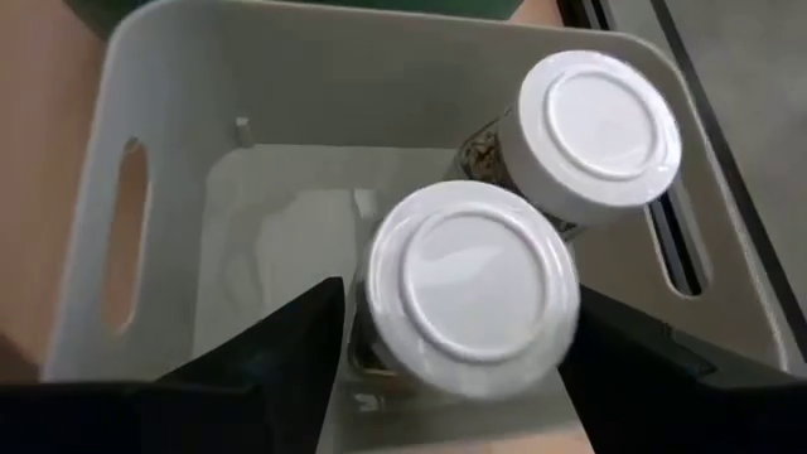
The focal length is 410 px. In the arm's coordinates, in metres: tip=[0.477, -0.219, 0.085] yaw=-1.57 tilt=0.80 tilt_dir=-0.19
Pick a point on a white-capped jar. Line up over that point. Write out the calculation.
White-capped jar: at (469, 280)
Where the gripper would land: (441, 294)
Offset right in the image ≈ -0.003 m
Offset up in the image ≈ -0.005 m (measured parallel to the ground, though from here the point appears above the landing spot)
Image right, in the arm's axes = (cos(yaw), sin(yaw)) = (cos(-1.57), sin(-1.57)) = (0.001, -1.000)
Image up, in the arm's axes = (-sin(yaw), cos(yaw)) = (1.000, 0.001)
Move = offset right * image right + offset up * image up = -0.003 * (0.001, -1.000) + (-0.005) * (1.000, 0.001) = (-0.005, 0.003) m
Goal = tip + move = (0.477, -0.219) + (-0.005, 0.003) = (0.472, -0.216) m
Distance to move = sqrt((-0.005)^2 + 0.003^2) = 0.006 m
Already lined up (within 0.02 m)? 0.006 < 0.02, so yes
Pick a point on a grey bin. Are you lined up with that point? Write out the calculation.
Grey bin: at (165, 165)
Where the gripper would land: (441, 294)
Offset right in the image ≈ -0.090 m
Offset up in the image ≈ 0.050 m
Image right, in the arm's axes = (cos(yaw), sin(yaw)) = (cos(-1.57), sin(-1.57)) = (0.001, -1.000)
Image up, in the arm's axes = (-sin(yaw), cos(yaw)) = (1.000, 0.001)
Move = offset right * image right + offset up * image up = -0.090 * (0.001, -1.000) + 0.050 * (1.000, 0.001) = (0.050, 0.090) m
Goal = tip + move = (0.477, -0.219) + (0.050, 0.090) = (0.527, -0.129) m
Distance to move = sqrt(0.050^2 + 0.090^2) = 0.103 m
Lined up (within 0.02 m)? 0.103 >= 0.02, so no
